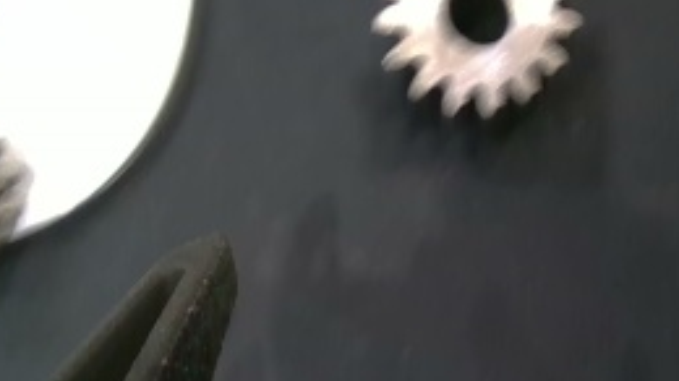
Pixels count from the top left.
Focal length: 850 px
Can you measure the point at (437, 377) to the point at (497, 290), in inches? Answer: 1.1
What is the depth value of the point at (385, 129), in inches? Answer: 8.4
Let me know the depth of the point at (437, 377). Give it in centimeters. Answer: 22.2
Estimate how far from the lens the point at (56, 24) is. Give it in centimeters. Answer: 21.8
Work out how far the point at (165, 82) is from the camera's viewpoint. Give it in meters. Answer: 0.215
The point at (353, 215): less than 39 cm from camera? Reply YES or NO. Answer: YES
